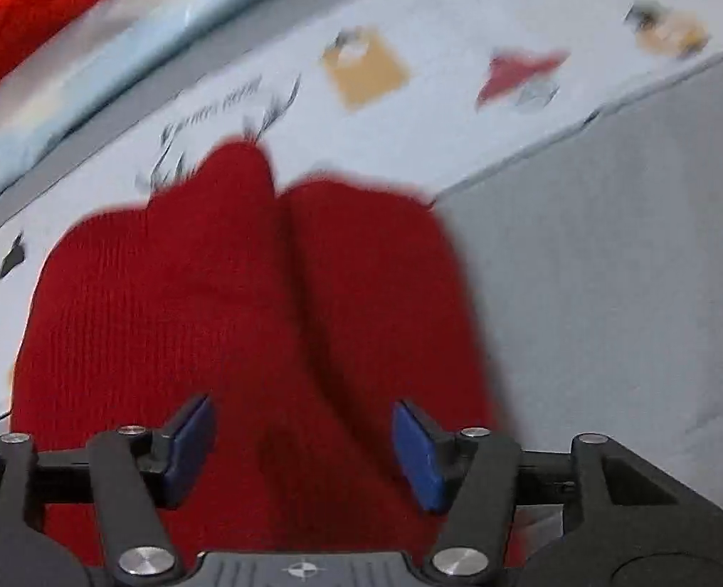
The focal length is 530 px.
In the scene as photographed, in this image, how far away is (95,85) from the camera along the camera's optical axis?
2.113 feet

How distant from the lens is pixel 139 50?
625mm

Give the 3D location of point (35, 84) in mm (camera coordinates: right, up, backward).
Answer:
(-528, 346, -709)

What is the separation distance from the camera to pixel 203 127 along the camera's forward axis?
1.596 feet

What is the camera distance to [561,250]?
27.6cm

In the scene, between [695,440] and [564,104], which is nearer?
[695,440]

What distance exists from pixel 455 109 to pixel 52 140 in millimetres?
576

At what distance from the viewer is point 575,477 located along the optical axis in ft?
0.27

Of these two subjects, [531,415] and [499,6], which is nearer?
[531,415]

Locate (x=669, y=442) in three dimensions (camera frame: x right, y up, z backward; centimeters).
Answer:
(13.9, -6.6, -20.4)

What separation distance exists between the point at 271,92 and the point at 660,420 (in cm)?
41.6

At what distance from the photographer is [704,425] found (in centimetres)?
20.0

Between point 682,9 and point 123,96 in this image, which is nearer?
point 682,9

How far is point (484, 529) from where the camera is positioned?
0.07m

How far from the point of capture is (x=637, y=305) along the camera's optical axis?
0.797 ft

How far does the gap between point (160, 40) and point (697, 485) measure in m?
0.72

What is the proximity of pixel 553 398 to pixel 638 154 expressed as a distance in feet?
0.52
